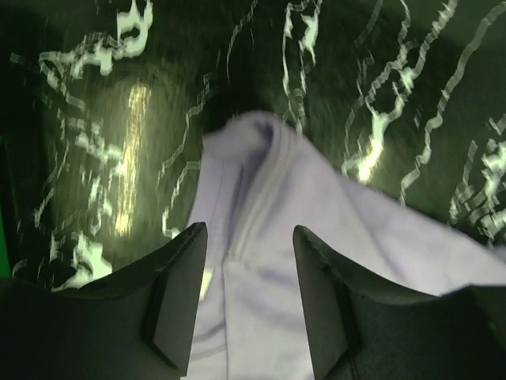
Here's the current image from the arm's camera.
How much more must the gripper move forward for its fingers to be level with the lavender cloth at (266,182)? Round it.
2 in
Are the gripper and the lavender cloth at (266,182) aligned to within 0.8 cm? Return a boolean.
False
